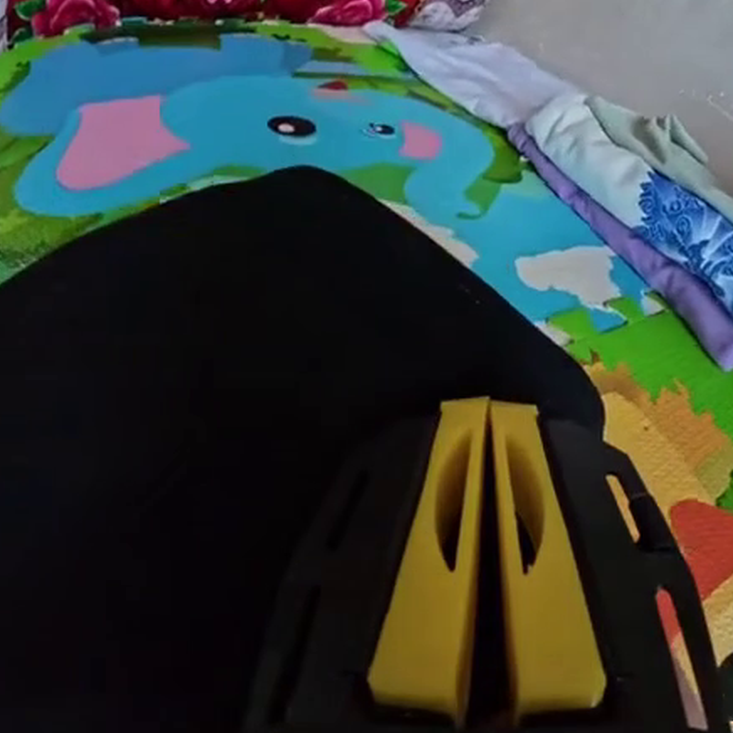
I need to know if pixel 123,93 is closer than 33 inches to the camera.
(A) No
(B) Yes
B
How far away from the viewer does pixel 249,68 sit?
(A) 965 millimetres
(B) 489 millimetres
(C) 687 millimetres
C
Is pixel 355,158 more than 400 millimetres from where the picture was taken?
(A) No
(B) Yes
B
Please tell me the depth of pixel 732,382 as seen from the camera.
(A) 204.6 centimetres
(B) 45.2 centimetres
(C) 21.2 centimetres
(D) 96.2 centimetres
B
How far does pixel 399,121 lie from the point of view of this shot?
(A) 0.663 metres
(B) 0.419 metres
A
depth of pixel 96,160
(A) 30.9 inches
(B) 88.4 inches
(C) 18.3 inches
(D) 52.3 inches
C
